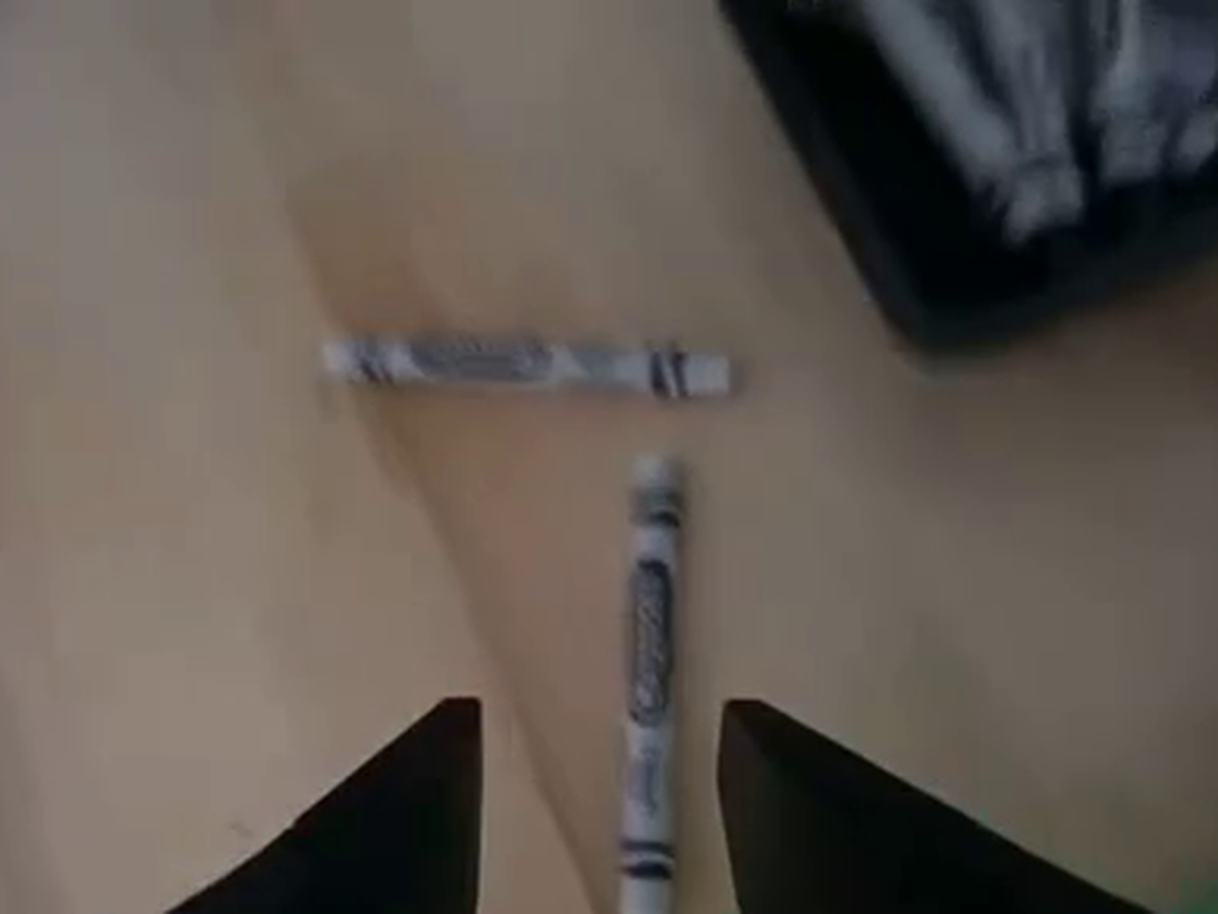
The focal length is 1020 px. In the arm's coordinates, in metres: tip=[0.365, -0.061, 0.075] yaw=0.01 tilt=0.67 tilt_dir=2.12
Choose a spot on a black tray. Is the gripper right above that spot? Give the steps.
Black tray: pixel (968, 293)
Where the gripper would land: (739, 768)
Gap right in the image ≈ 0.041 m
Gap up in the image ≈ 0.054 m
Image right, in the arm's axes = (cos(yaw), sin(yaw)) = (cos(0.01), sin(0.01)) = (1.000, 0.010)
Image up, in the arm's axes = (-sin(yaw), cos(yaw)) = (-0.010, 1.000)
Move = gap right × image right + gap up × image up = 0.041 × (1.000, 0.010) + 0.054 × (-0.010, 1.000) = (0.040, 0.054) m
Target = tip + move = (0.365, -0.061) + (0.040, 0.054) = (0.405, -0.007) m
Distance to move = √(0.040² + 0.054²) = 0.067 m
Lined up (within 0.02 m)? 0.067 ≥ 0.02, so no
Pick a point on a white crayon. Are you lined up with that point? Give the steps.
White crayon: pixel (437, 359)
Where the gripper would land: (739, 768)
Gap right in the image ≈ -0.053 m
Gap up in the image ≈ 0.080 m
Image right, in the arm's axes = (cos(yaw), sin(yaw)) = (cos(0.01), sin(0.01)) = (1.000, 0.010)
Image up, in the arm's axes = (-sin(yaw), cos(yaw)) = (-0.010, 1.000)
Move = gap right × image right + gap up × image up = -0.053 × (1.000, 0.010) + 0.080 × (-0.010, 1.000) = (-0.054, 0.079) m
Target = tip + move = (0.365, -0.061) + (-0.054, 0.079) = (0.311, 0.018) m
Distance to move = √((-0.054)² + 0.079²) = 0.096 m
Lined up (within 0.02 m)? 0.096 ≥ 0.02, so no
